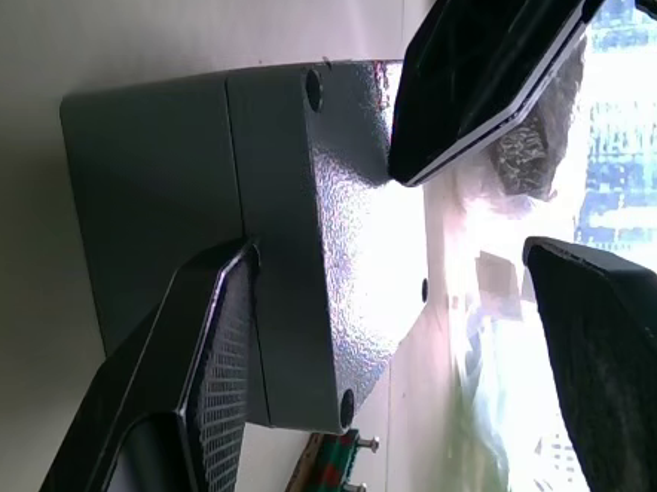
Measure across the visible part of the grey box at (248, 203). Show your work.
Real span: about 6.8 cm
Endpoints: (228, 73), (284, 426)
Apparent span = sqrt((284 - 228)^2 + (426 - 73)^2) = 357 px
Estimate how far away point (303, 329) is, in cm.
10.8
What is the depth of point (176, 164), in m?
0.108
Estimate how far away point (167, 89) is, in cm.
10.6
